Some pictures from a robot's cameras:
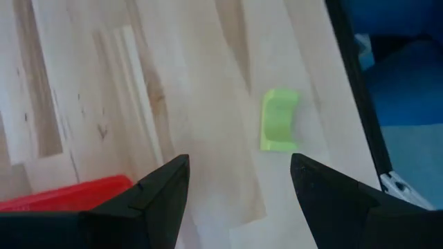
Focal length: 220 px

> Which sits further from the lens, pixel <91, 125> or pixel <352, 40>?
pixel <352, 40>
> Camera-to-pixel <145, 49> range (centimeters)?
23.3 centimetres
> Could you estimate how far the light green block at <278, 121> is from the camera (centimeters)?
24.3 centimetres
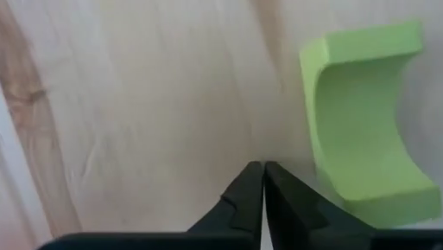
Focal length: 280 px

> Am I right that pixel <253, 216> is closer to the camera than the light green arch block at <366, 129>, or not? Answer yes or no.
yes
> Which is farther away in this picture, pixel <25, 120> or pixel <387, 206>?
pixel <25, 120>
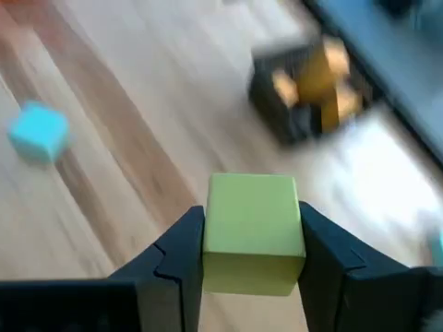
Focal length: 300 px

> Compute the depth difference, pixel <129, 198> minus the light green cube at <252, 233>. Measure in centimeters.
16.5 centimetres
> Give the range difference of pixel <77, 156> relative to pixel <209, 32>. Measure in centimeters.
-11.8 centimetres
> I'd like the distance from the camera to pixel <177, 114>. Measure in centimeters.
30.2 centimetres
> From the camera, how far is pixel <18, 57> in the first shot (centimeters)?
21.4 centimetres
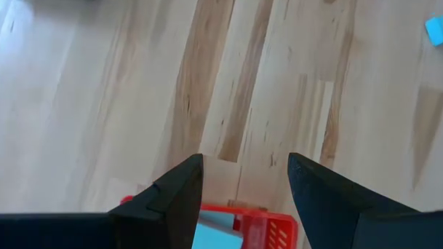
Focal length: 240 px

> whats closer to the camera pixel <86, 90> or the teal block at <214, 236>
the teal block at <214, 236>
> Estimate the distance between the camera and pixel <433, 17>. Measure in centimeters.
26.8 centimetres
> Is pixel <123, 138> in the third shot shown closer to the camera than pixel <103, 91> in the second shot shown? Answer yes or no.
no
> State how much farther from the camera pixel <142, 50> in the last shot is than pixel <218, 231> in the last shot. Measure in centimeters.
5.7 centimetres
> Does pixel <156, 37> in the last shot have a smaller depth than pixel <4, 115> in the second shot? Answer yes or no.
no
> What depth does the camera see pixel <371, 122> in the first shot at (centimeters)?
26.4 centimetres
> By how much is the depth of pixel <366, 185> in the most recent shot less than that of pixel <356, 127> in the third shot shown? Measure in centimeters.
14.8 centimetres
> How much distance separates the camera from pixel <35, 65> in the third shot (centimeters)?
26.7 centimetres
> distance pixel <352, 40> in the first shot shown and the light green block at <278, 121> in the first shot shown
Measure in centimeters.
14.2 centimetres
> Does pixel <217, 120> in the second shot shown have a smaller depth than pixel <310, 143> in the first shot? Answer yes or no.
yes
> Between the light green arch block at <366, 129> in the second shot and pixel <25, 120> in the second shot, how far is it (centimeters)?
12.9 centimetres
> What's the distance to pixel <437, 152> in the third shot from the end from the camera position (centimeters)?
10.9 centimetres
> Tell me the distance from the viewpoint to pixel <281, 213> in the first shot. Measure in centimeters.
24.1 centimetres
